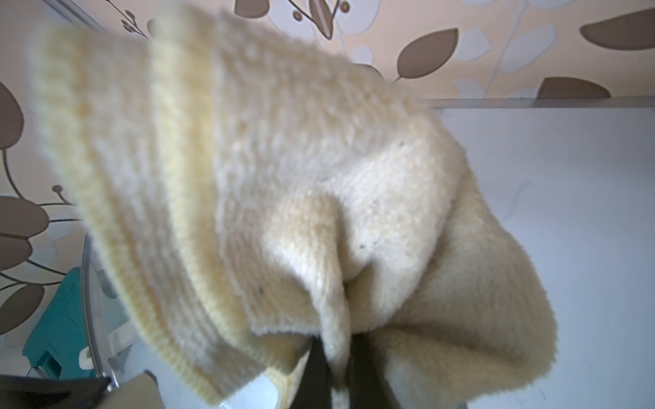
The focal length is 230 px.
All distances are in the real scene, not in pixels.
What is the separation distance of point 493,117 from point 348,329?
463 mm

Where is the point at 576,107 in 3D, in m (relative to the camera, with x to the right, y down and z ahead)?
(0.392, -0.139, 0.365)

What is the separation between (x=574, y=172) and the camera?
33.5 cm

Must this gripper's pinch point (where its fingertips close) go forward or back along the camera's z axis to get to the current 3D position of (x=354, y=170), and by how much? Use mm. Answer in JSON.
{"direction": "back", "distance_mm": 36}

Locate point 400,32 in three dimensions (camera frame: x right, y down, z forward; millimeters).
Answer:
(112, -255, 372)

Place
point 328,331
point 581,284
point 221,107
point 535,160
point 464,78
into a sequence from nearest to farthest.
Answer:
1. point 221,107
2. point 328,331
3. point 581,284
4. point 535,160
5. point 464,78

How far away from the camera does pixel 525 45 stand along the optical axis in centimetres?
35.2

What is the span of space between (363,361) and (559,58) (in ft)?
1.688

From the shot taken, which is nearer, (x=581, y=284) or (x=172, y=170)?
(x=172, y=170)

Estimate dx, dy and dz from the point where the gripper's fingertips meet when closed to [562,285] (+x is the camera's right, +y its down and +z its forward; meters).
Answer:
(0.301, 0.052, 0.203)

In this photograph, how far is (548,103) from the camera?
0.382 meters

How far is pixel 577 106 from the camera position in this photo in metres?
0.365

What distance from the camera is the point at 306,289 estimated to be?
0.244ft

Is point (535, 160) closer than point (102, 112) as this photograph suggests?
No

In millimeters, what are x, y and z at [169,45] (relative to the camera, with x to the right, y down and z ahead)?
(-30, -27, 43)

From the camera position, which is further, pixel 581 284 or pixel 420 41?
pixel 420 41

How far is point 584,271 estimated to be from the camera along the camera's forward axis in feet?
0.968

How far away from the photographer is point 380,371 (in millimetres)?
77

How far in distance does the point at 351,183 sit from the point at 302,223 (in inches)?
0.65

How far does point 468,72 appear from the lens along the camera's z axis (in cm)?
40.7

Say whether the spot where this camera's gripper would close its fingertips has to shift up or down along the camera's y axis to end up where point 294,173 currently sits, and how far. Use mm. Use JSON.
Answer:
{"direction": "up", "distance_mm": 57}

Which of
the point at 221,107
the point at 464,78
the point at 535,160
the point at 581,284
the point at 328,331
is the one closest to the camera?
the point at 221,107

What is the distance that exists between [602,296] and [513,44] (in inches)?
13.71

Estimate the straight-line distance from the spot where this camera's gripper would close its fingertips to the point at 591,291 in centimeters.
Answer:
38.2

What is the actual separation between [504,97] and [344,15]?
31.3 cm

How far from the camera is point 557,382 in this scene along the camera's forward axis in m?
0.271

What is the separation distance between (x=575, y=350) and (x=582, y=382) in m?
0.031
